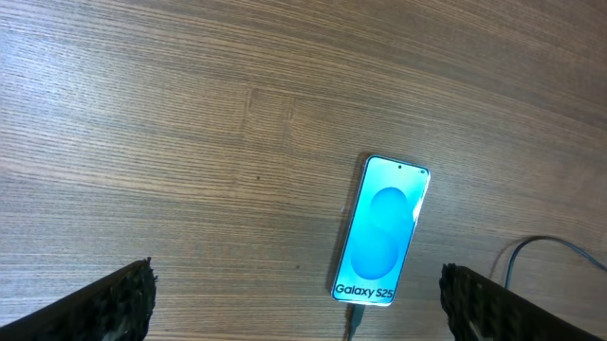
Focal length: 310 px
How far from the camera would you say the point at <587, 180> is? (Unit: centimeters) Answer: Roughly 37.7 centimeters.
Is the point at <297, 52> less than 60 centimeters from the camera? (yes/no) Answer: Yes.
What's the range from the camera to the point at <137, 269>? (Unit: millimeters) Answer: Roughly 86 millimeters.
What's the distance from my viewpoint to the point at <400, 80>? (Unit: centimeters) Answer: Roughly 29.0 centimeters.
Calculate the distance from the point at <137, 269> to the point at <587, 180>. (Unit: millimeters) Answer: Roughly 495 millimeters.
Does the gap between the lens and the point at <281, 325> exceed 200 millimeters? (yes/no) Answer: Yes.
